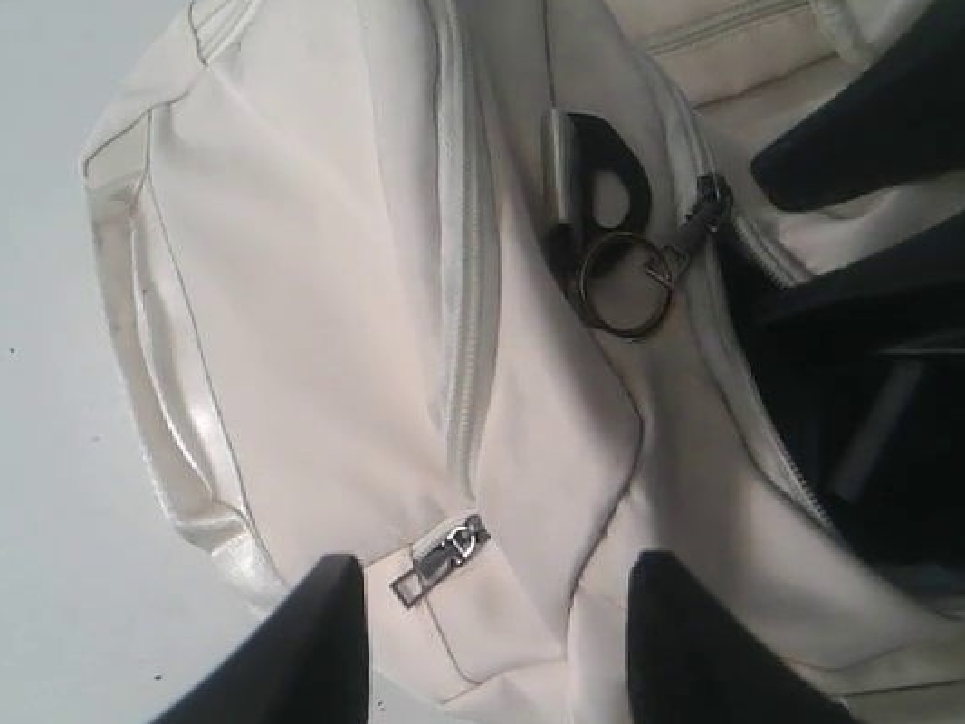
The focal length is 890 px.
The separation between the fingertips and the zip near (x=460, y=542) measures 7.0 inches.
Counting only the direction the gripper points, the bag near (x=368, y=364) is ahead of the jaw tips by 7.3 inches.
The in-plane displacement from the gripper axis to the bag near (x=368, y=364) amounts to 1.6 inches left and 1.2 inches down.
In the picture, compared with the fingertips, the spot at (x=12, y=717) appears lower.
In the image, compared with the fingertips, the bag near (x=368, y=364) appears higher.
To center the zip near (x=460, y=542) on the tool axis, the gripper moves 0.4 inches left and 3.3 inches down.
